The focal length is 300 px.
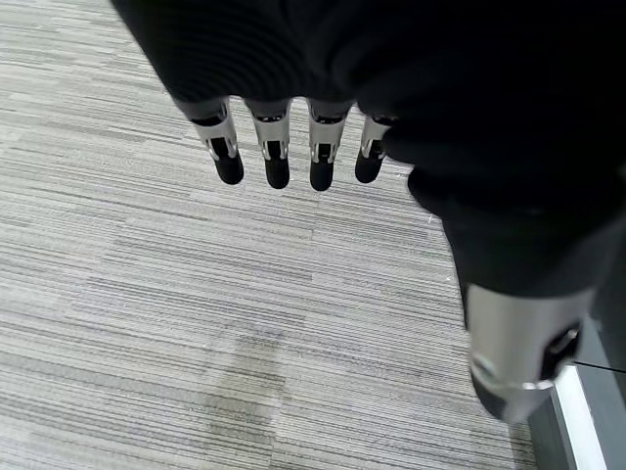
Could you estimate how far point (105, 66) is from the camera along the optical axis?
120.8 cm

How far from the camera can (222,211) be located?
81.9 cm

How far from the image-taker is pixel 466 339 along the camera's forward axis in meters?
0.672

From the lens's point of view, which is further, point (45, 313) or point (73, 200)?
point (73, 200)

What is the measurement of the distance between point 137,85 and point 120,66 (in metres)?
0.178

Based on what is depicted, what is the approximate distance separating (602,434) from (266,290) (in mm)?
617

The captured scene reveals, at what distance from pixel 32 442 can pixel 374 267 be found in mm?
711

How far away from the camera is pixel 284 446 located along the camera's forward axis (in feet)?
1.718

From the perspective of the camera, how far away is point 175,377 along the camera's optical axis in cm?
56.8

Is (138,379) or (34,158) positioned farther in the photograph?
(34,158)

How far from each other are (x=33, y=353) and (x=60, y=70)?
3.804 feet

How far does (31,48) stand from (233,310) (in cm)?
152.0

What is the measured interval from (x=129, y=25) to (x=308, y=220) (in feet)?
2.526

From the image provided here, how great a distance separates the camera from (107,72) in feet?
3.866

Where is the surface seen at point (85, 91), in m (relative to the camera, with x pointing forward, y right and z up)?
(1.091, -0.834, 0.575)

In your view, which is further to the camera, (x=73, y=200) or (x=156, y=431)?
(x=73, y=200)

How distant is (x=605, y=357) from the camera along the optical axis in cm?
51.2

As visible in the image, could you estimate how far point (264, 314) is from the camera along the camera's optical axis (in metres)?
0.657

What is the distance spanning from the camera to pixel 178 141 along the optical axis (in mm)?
972

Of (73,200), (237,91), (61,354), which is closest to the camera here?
(237,91)

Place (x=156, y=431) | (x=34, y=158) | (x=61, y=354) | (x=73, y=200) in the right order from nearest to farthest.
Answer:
(x=156, y=431) → (x=61, y=354) → (x=73, y=200) → (x=34, y=158)

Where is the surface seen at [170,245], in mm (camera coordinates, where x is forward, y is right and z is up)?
(737, -357, 18)

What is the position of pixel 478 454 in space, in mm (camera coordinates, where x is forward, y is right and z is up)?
(546, 284, -361)
